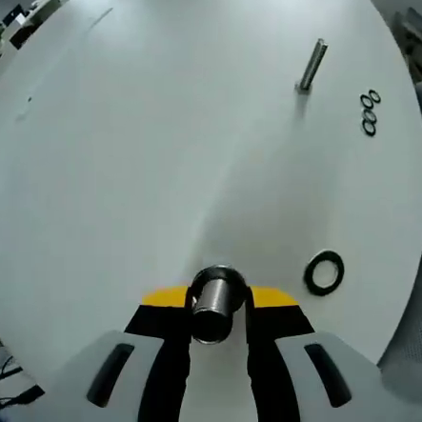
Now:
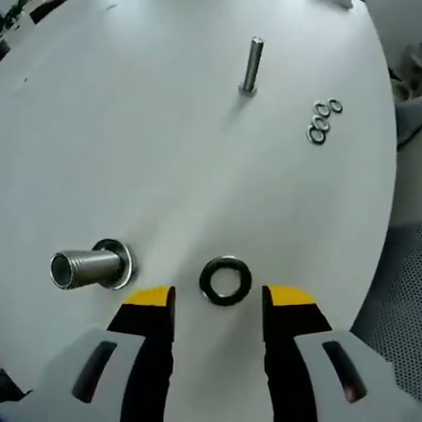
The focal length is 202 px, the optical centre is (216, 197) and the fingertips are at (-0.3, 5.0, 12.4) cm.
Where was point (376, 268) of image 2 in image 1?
out of view
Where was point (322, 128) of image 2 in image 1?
[371, 119]
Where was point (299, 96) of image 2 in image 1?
[343, 88]
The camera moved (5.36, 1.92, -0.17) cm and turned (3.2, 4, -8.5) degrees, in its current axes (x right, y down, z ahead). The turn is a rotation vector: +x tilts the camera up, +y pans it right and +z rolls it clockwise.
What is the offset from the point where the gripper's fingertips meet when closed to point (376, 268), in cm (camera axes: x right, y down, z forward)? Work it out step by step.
In image 1: out of view, so can't triangulate
Depth by eye ~ 13.5 cm
Right of the camera ~ 14.9 cm
Down from the camera ~ 6.6 cm
From the fingertips = (right, down, depth) - fingertips = (14.9, 6.6, 13.5) - (-0.3, 5.0, 12.4) = (15.2, 1.6, 1.1) cm
Would the fingertips close on that exact spot? no
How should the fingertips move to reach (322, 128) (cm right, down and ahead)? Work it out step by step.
In image 1: (371, 119)
Lens distortion: too large to triangulate
Depth by eye ~ 16.3 cm
Right of the camera ~ 10.0 cm
Down from the camera ~ -6.5 cm
From the fingertips = (right, down, depth) - fingertips = (10.0, -6.5, 16.3) - (-0.3, 5.0, 12.4) = (10.3, -11.5, 3.9) cm
Would the fingertips close on that exact spot? no
